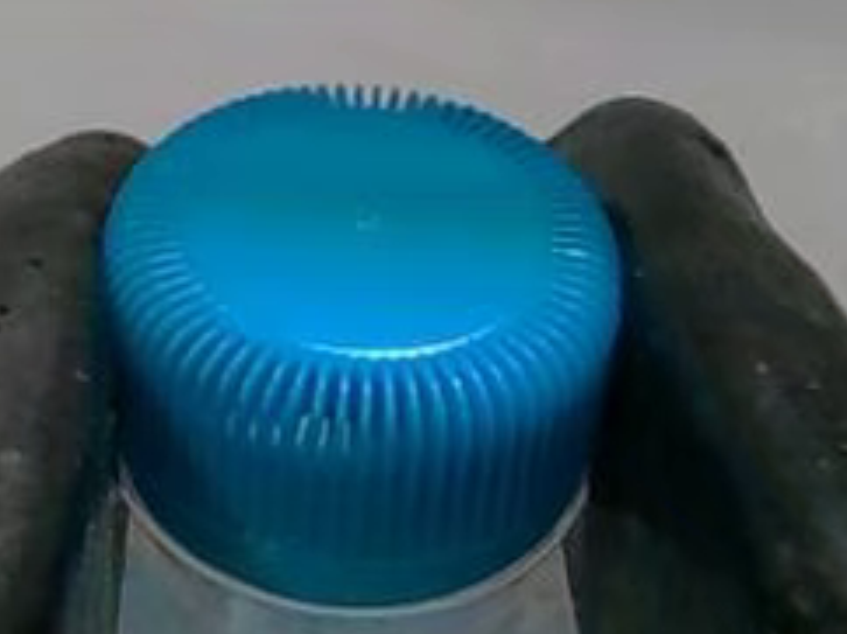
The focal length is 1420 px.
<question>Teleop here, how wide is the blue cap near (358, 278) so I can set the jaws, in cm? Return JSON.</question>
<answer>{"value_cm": 2.6}</answer>
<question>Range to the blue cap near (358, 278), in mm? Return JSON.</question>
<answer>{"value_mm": 76}</answer>
